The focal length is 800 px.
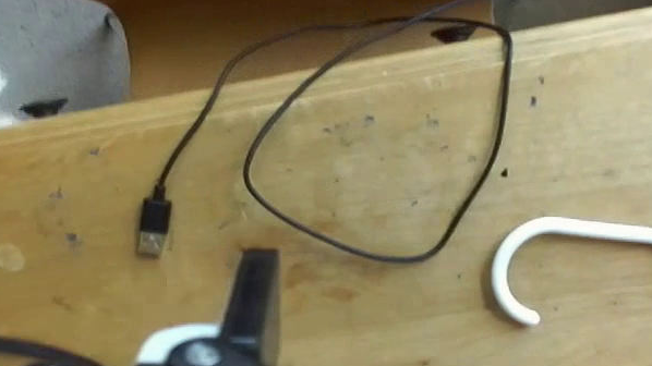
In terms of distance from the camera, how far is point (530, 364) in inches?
17.13

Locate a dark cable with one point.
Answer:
(395, 258)

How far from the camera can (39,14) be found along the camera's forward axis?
3.871 ft

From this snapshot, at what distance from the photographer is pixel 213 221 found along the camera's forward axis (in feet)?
1.414

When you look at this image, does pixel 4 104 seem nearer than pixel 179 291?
No

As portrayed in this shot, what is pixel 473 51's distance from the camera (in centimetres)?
41.8

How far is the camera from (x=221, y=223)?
43.1 cm

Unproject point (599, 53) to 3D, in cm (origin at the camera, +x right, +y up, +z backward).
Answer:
(14.2, 6.7, -41.3)

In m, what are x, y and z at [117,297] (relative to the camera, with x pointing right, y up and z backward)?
(-0.114, -0.063, -0.437)

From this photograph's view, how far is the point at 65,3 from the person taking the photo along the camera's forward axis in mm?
1177

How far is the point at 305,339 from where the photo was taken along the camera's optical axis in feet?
1.435

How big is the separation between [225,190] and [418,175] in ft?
0.339

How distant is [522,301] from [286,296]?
12.8 cm

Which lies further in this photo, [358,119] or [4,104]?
[4,104]

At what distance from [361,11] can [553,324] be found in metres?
0.381

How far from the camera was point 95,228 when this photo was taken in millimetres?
433

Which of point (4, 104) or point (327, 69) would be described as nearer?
point (327, 69)

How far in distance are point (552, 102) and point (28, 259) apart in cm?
29.2
